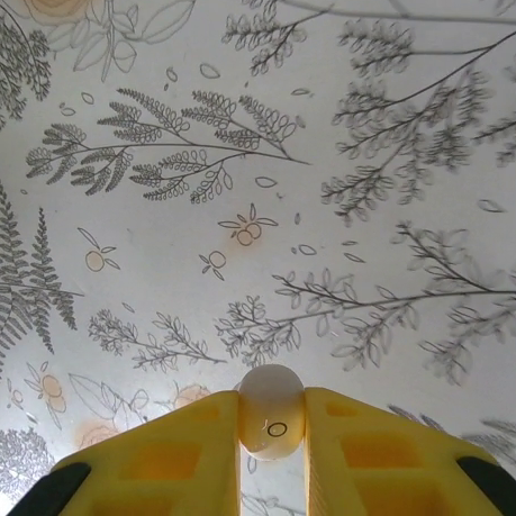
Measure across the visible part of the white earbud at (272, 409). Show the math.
Physical size ≈ 2.0 cm
Edges: (272, 364), (272, 459)
Size in pixels = 459 - 364 = 95 px
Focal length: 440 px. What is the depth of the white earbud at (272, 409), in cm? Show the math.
Depth = focal length × physical size / size in pixels = 440 × 2.0 / 95 = 9.3 cm
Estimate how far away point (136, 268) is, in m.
0.157
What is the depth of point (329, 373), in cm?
13.7
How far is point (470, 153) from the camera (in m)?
0.109
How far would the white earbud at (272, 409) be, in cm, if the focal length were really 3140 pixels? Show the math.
Depth = focal length × physical size / size in pixels = 3140 × 2.0 / 95 = 66.1 cm
